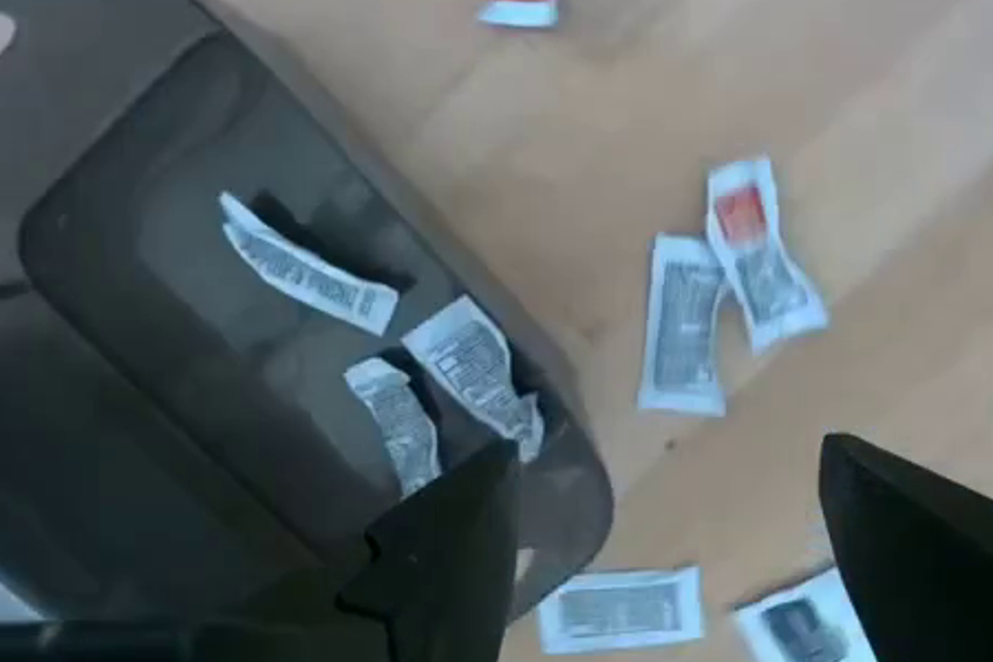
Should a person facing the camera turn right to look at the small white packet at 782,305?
No
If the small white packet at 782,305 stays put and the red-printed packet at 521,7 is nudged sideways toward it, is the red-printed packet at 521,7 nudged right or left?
Right
